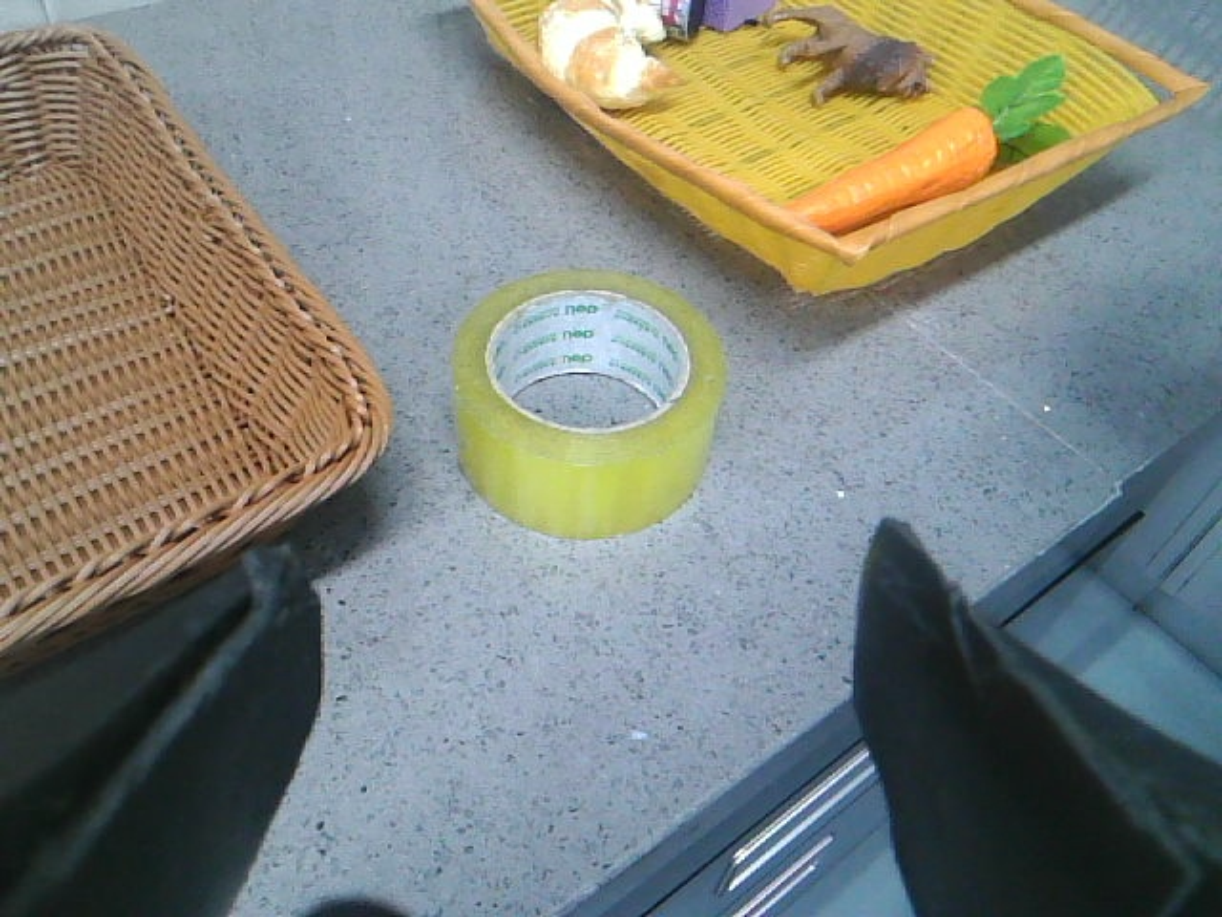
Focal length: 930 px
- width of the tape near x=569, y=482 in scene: 4.0 inches
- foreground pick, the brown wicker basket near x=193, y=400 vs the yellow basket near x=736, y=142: the brown wicker basket
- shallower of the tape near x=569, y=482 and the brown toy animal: the tape
